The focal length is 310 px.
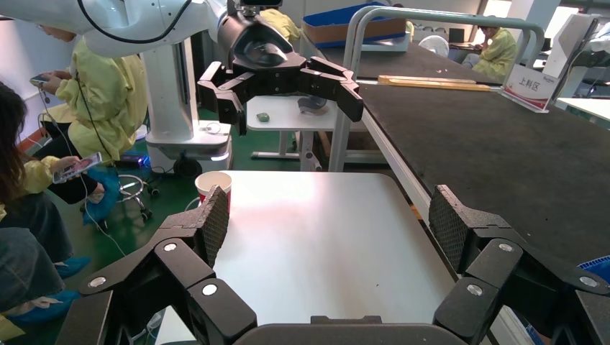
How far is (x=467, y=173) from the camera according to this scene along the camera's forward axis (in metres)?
0.610

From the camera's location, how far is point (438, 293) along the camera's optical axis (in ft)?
2.102

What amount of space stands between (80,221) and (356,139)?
1720mm

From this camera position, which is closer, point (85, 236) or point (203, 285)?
point (203, 285)

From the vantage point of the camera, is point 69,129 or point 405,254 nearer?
point 405,254

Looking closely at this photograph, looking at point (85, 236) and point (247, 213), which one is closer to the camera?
point (247, 213)

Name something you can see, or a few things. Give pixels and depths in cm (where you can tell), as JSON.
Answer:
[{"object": "white table", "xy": [316, 230], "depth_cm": 79.4}, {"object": "paper cup", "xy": [214, 183]}]

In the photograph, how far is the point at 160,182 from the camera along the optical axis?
2.296 meters

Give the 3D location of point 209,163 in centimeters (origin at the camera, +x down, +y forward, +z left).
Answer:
(-9.3, 235.5, 73.1)

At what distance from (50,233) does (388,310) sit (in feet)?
4.406

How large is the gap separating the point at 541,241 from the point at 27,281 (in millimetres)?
1492

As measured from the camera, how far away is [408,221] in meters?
0.842

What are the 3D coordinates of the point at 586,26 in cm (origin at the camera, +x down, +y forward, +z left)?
(-150.9, 315.4, -283.0)

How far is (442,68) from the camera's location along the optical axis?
1428 mm

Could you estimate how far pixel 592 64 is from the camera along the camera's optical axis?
3335 millimetres

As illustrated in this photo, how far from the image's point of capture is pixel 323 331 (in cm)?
6.6

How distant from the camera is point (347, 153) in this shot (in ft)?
4.295

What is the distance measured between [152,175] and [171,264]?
2.506 m
